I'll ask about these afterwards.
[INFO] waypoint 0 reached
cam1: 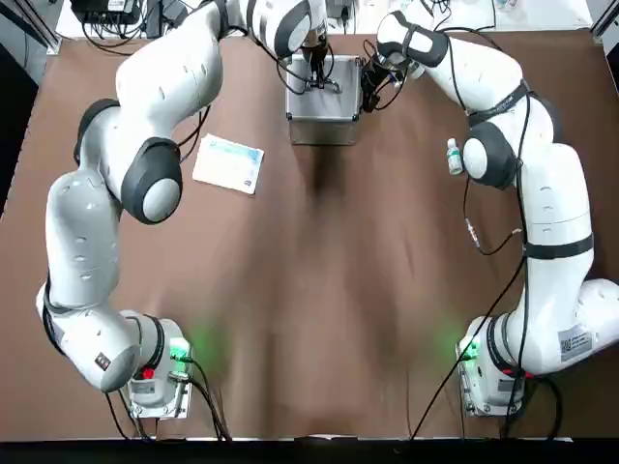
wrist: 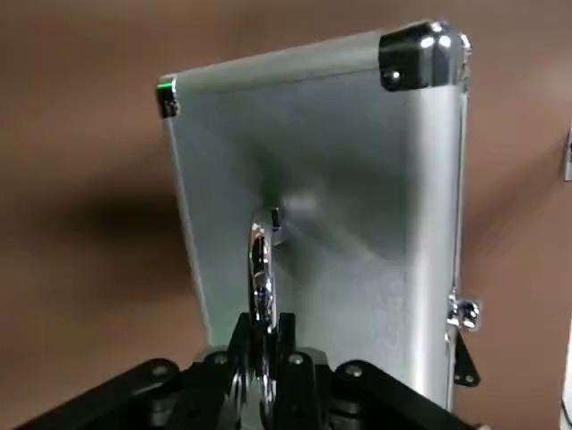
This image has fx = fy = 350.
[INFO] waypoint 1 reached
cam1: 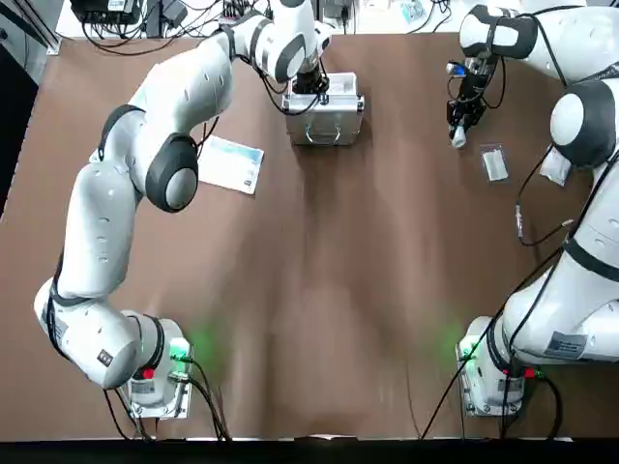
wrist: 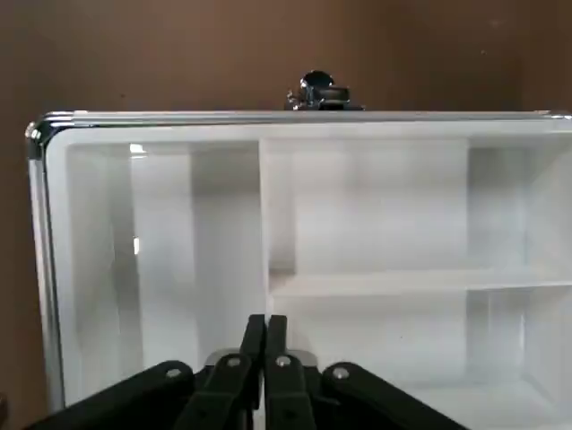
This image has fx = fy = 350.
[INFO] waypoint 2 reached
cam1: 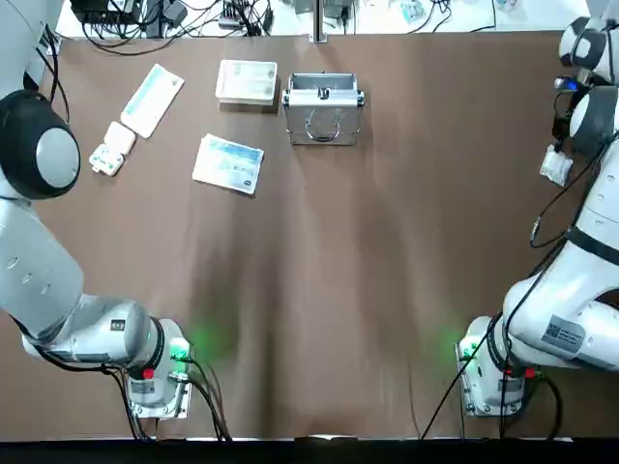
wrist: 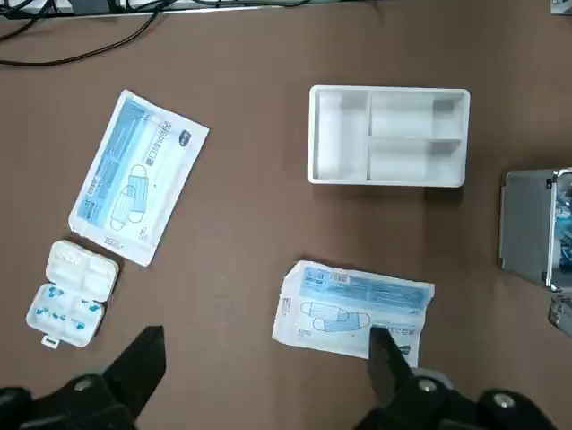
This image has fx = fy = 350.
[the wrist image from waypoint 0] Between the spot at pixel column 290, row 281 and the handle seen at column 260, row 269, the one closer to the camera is the handle seen at column 260, row 269.
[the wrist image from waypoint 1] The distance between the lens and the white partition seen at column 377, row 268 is 188 millimetres.
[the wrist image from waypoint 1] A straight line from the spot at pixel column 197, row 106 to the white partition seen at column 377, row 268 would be 175 millimetres long.
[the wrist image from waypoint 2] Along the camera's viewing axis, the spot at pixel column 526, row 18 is 529 millimetres out.
